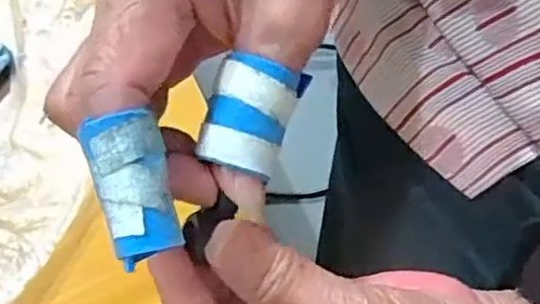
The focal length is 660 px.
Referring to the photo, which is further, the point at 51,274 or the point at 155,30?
the point at 51,274

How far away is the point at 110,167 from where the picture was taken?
16.9 centimetres

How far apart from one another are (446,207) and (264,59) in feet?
0.384

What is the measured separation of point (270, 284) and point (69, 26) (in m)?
0.189

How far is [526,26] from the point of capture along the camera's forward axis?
26.7cm

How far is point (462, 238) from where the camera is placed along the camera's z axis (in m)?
0.267

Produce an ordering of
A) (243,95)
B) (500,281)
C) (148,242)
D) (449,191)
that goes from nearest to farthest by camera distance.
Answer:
(148,242) → (243,95) → (500,281) → (449,191)

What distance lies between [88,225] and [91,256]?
1.4 cm

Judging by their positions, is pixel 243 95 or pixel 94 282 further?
pixel 94 282

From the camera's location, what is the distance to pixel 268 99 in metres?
0.202

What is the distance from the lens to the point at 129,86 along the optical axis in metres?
0.174

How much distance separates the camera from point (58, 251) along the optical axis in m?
0.304

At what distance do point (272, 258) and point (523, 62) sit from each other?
0.467ft

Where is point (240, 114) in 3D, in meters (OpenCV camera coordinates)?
(-0.009, -0.011, 0.200)

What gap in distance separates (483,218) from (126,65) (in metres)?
0.163

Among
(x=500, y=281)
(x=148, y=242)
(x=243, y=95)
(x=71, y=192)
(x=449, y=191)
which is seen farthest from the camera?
(x=71, y=192)

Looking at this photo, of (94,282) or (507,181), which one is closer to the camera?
(507,181)

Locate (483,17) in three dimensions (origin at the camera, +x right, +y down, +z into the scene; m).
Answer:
(0.089, -0.056, 0.277)

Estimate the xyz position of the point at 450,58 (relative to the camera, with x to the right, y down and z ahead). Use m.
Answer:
(0.081, -0.042, 0.299)

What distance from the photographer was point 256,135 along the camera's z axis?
202 mm

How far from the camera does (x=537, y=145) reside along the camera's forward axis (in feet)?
0.932

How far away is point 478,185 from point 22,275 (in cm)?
20.4

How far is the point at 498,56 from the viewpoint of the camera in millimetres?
278
